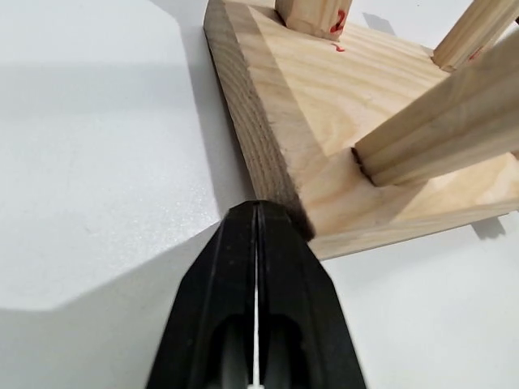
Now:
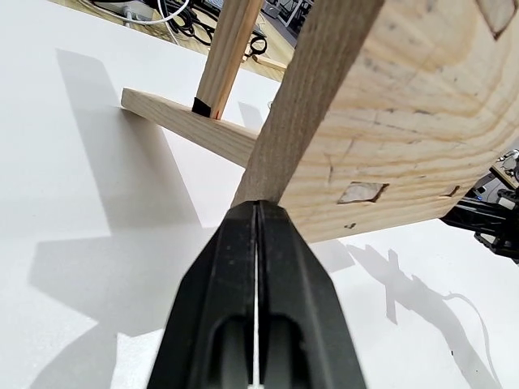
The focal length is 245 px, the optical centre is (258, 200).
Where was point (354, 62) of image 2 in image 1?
moved
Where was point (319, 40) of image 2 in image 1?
moved
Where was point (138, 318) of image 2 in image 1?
[130, 210]
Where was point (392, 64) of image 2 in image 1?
moved
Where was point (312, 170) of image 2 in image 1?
moved
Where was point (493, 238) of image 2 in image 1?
out of view
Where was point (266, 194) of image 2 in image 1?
moved
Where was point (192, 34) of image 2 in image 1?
out of view
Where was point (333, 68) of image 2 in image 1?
moved
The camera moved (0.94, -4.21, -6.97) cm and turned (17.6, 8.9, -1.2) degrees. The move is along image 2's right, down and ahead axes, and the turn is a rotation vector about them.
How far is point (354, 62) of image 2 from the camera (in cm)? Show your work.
In image 1: it moved, so can't triangulate
Depth ≈ 7.2 cm
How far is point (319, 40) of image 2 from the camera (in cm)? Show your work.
In image 1: it moved, so can't triangulate
Depth ≈ 7.7 cm
